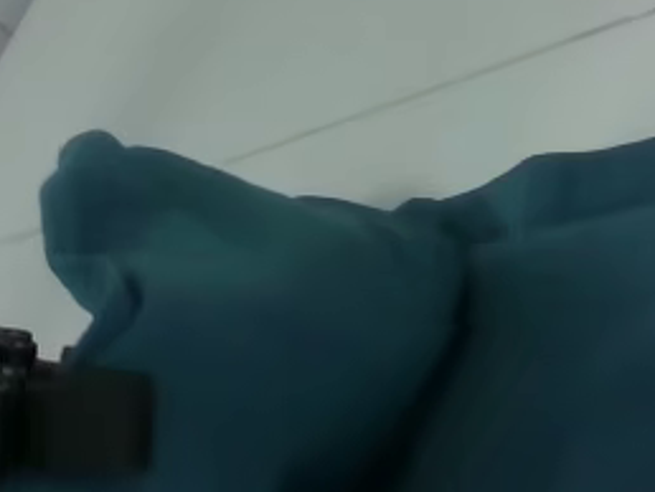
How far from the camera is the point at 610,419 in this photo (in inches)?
15.31

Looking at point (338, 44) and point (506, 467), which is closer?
point (506, 467)

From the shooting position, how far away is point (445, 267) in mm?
449

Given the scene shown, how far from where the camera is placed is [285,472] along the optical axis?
396mm

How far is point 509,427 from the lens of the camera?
0.410 meters

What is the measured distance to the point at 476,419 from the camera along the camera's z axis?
16.51 inches

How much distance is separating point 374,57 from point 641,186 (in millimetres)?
194

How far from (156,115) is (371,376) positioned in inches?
14.21

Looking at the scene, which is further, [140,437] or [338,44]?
[338,44]

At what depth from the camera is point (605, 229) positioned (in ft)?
1.417

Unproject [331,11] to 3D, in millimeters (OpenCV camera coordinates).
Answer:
(2, -102, 660)

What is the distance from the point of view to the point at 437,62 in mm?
567

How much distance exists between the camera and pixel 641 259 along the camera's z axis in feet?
1.357

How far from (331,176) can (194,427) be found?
0.215 metres

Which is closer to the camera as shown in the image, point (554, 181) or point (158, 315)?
point (158, 315)

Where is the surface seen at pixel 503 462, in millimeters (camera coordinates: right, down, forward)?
(45, 55, 405)

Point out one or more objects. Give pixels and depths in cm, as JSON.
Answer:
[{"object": "fabric", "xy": [219, 401], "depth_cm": 37.9}]

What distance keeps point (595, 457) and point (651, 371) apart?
2.5cm
